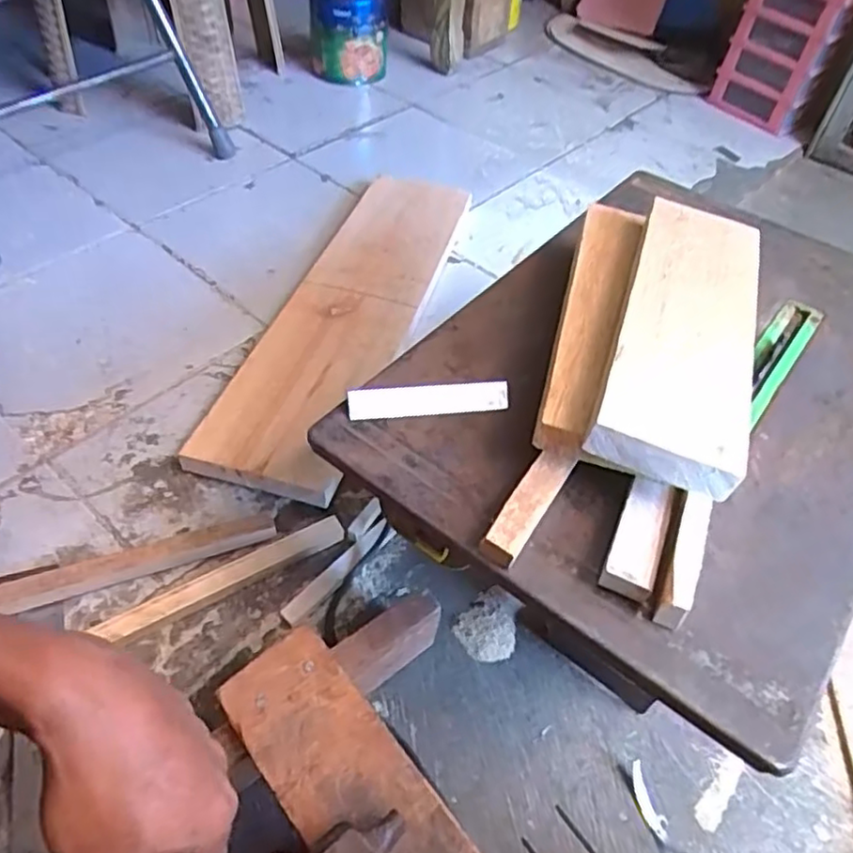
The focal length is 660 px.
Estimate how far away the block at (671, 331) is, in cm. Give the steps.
Opposite edges: (734, 220), (659, 481)
Actual size ≈ 18.6 cm
Apparent size = √((734 − 659)² + (481 − 220)²) = 272 px
Distance from the camera = focal length × actual size ÷ apparent size = 660 × 18.6 ÷ 272 = 45.1 cm
